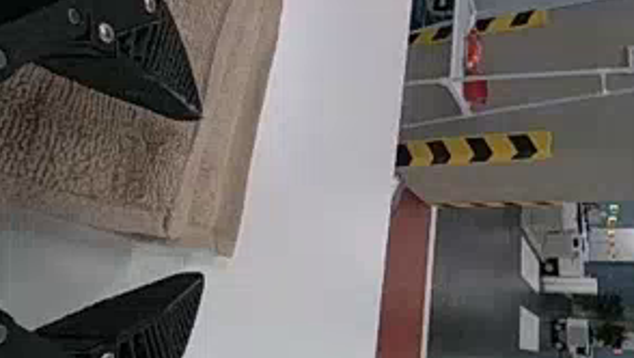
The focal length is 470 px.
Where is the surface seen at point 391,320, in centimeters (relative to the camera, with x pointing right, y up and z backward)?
(39.9, -75.5, -244.7)

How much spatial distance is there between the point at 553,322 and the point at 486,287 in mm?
5742

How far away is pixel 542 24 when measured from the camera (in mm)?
2058

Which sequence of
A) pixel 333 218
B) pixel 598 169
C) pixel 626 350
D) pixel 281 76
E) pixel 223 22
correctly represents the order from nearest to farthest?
1. pixel 223 22
2. pixel 281 76
3. pixel 333 218
4. pixel 598 169
5. pixel 626 350

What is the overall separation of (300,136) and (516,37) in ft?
6.984

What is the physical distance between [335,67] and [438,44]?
7.033 feet

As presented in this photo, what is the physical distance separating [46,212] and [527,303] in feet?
23.082

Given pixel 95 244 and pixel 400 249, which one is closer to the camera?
pixel 95 244

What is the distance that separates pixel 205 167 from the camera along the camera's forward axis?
0.754ft

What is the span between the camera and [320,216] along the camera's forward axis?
0.315 metres

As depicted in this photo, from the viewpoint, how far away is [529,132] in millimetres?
1914

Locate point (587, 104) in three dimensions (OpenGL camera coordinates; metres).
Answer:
(1.106, 0.306, -1.805)

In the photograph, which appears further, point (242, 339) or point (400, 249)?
point (400, 249)

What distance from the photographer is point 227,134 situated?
24.4cm

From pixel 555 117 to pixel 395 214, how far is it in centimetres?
98.6

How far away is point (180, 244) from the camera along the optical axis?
0.718 feet

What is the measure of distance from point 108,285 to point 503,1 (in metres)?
2.408

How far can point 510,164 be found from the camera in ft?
6.763

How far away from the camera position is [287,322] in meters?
0.280

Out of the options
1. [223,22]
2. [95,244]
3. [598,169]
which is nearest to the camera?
[95,244]

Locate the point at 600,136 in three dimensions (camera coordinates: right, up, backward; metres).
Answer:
(1.133, 0.170, -1.754)

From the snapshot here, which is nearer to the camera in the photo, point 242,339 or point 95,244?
point 95,244

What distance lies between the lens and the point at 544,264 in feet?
26.966
